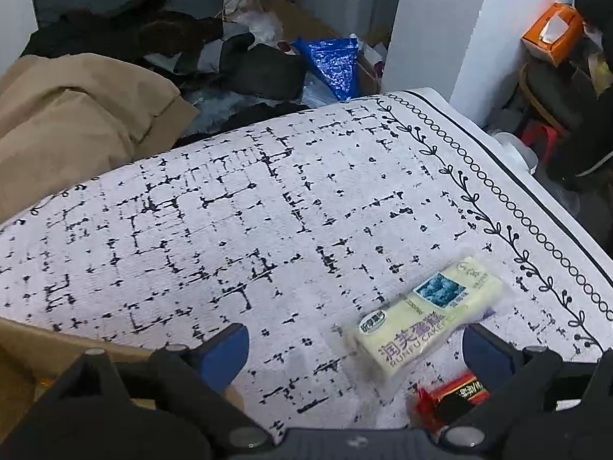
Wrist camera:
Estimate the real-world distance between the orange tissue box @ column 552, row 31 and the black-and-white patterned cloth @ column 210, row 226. It comes to 79.7 cm.
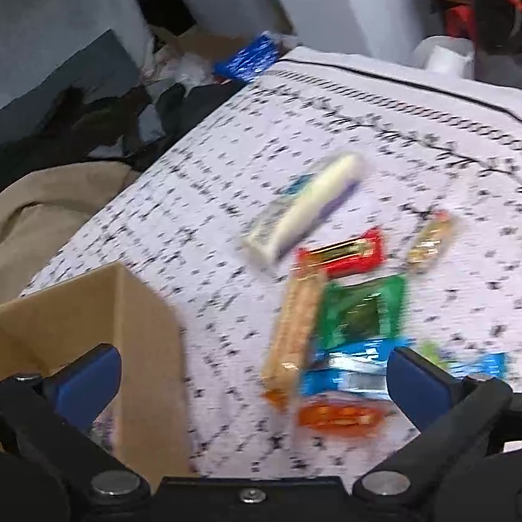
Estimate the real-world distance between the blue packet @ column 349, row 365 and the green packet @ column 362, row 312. It comes to 3.4 cm.
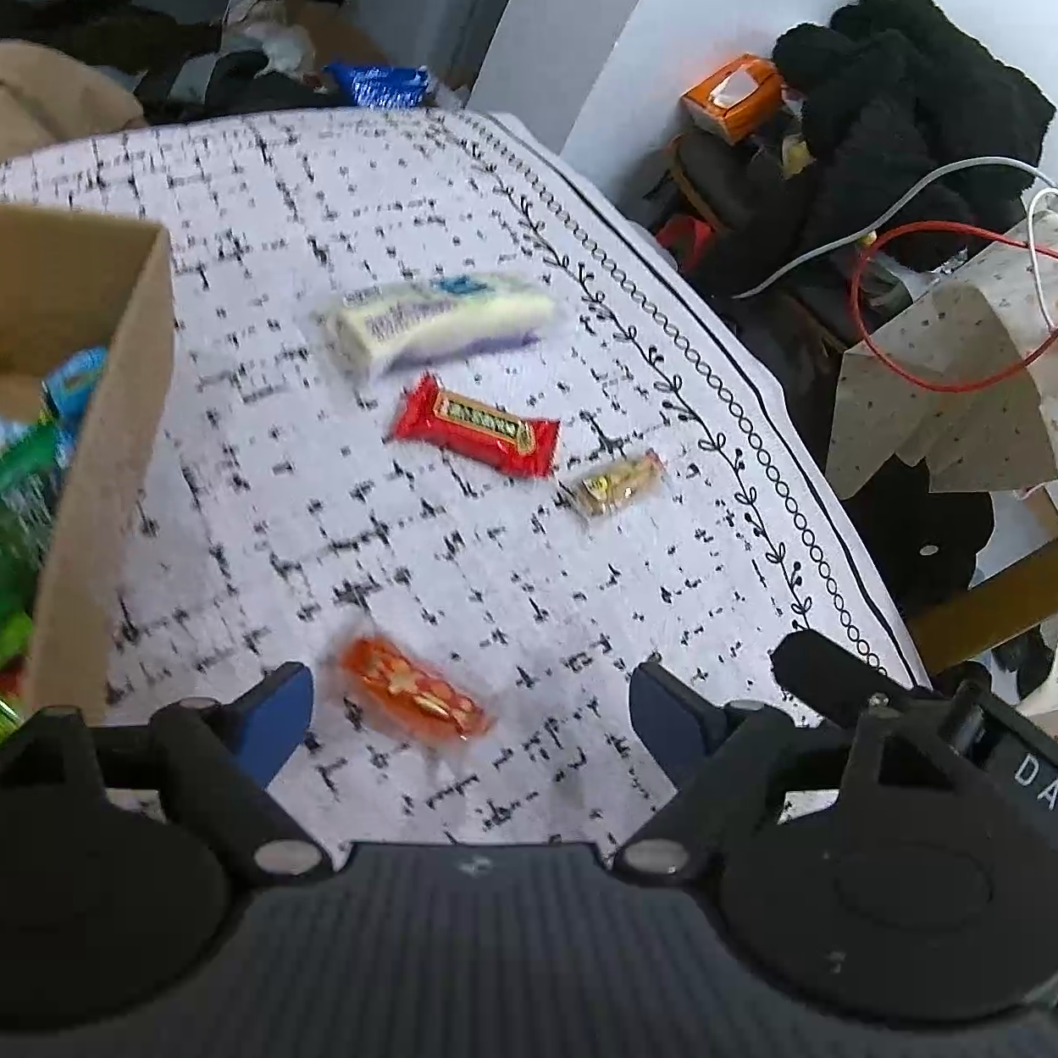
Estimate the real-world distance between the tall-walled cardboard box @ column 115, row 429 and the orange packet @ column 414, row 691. It comes to 12.8 cm.
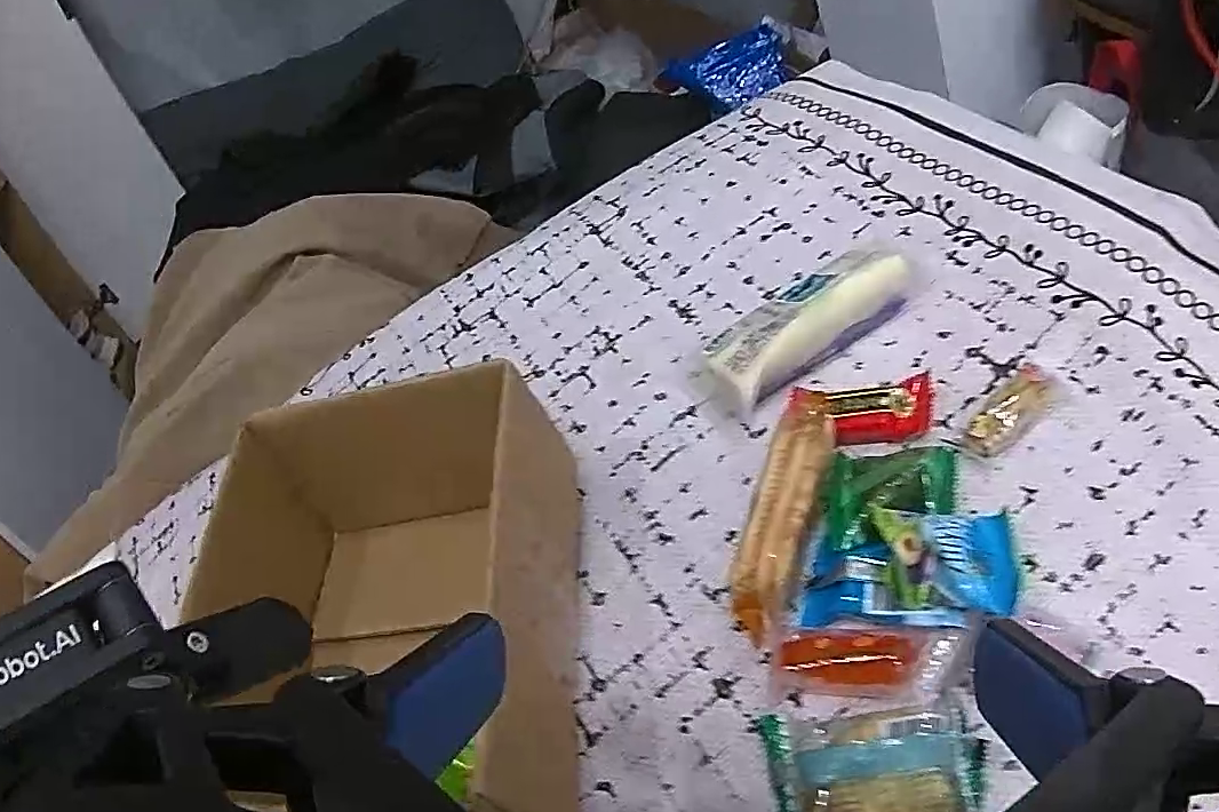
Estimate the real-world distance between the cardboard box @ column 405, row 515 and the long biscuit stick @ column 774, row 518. It comes to 21.6 cm.
